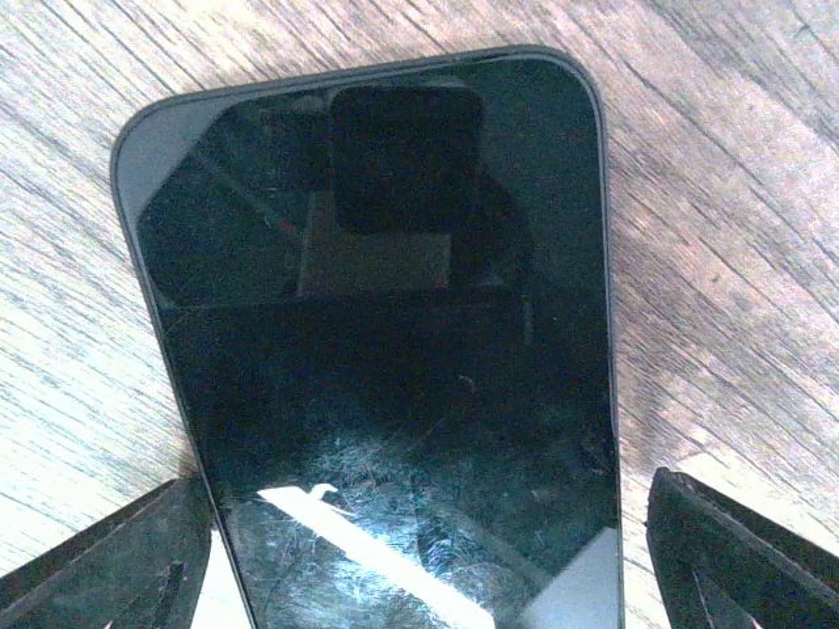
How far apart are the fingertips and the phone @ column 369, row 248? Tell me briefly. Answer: The distance separating the phone @ column 369, row 248 from the fingertips is 0.049 metres.
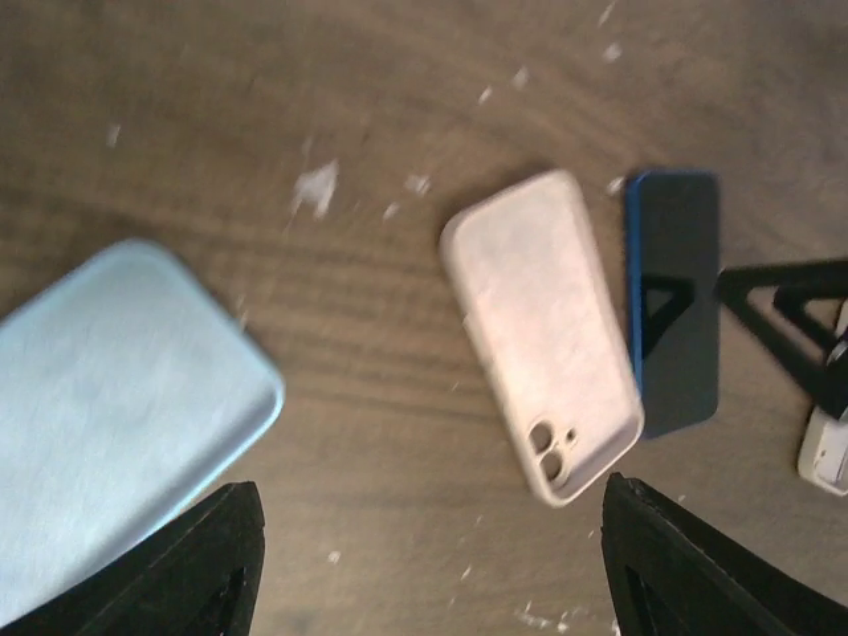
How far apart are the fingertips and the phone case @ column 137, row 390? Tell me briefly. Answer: The distance separating the phone case @ column 137, row 390 from the fingertips is 0.123 metres.
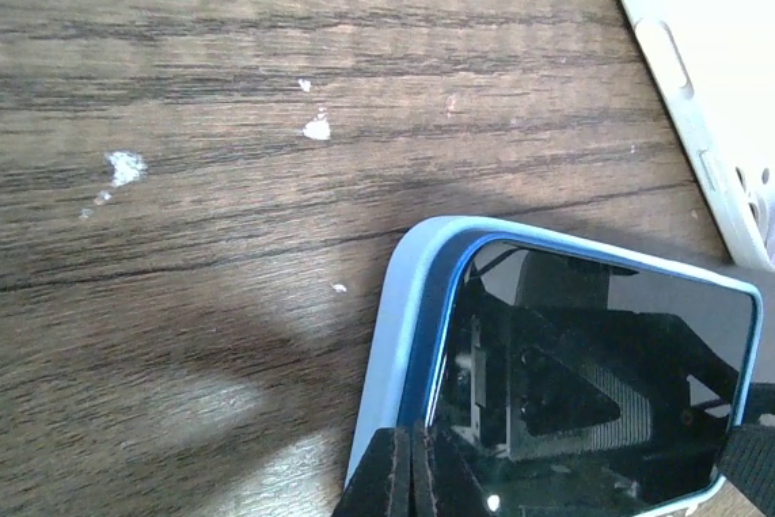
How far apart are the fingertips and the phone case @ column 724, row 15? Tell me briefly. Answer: The distance separating the phone case @ column 724, row 15 from the fingertips is 0.165 metres.
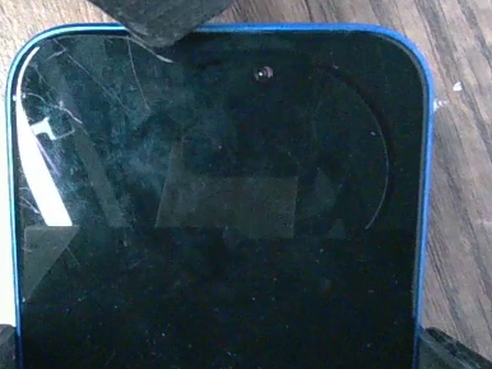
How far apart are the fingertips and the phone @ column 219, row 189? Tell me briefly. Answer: The distance separating the phone @ column 219, row 189 from the fingertips is 0.034 metres.
